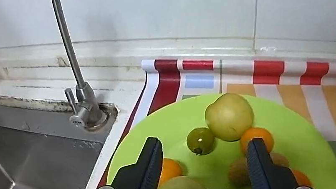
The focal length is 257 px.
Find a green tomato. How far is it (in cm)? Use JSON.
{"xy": [200, 140], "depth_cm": 24.8}
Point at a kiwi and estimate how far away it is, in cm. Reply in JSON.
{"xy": [239, 170], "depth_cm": 21.9}
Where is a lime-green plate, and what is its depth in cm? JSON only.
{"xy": [296, 133], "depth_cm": 26.2}
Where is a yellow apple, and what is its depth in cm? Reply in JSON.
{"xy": [228, 116], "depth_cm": 25.2}
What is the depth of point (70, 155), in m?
0.287
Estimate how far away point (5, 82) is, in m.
0.398
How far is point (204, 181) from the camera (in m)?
0.233
